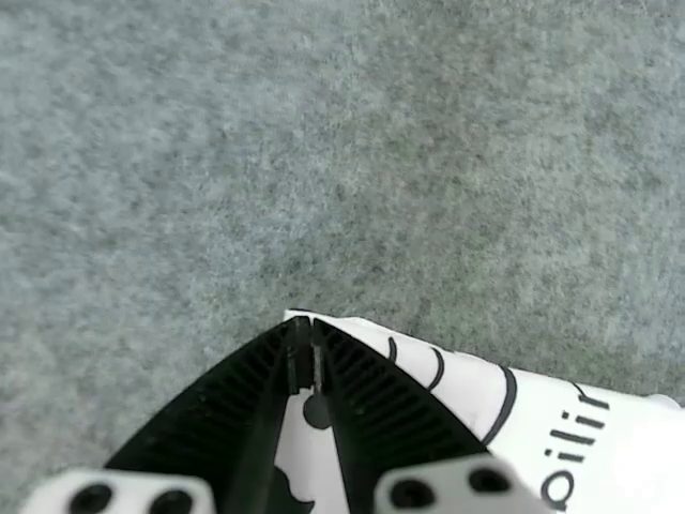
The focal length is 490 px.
distance camera to the spot at pixel [113, 182]: 5in
estimated depth of the spot at pixel [197, 171]: 5in
d(the spot at pixel [620, 140], the spot at pixel [35, 374]): 8in
the spot at pixel [404, 130] / the spot at pixel [156, 252] distance: 3in
relative depth the spot at pixel [620, 140] wrt the spot at pixel [156, 252]: 2in
the spot at pixel [404, 130] distance to camera: 6in
the spot at pixel [35, 374] depth from viewpoint: 5in
distance from camera to the spot at pixel [103, 56]: 5in
